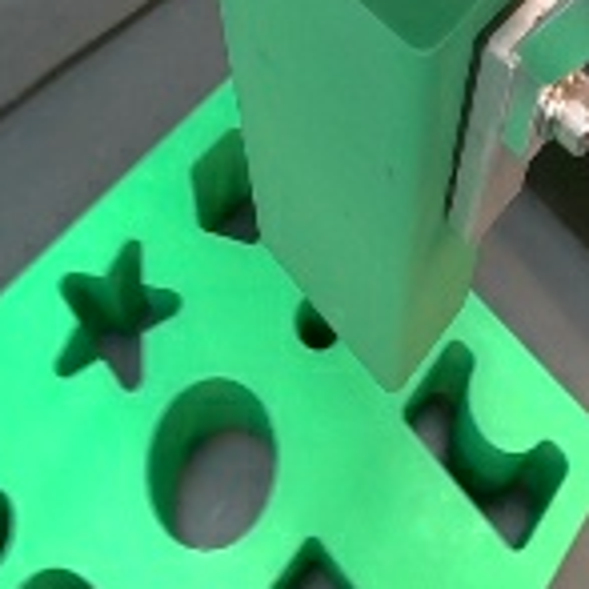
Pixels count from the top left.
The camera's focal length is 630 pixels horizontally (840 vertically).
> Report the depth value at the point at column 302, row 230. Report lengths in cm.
18.8 cm
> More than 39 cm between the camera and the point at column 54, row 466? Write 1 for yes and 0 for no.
0
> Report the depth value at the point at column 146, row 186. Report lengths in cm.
30.9 cm
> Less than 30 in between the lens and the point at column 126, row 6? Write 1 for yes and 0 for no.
1
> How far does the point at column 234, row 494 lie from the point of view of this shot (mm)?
305 mm
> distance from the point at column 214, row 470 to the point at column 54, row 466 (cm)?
7.5 cm
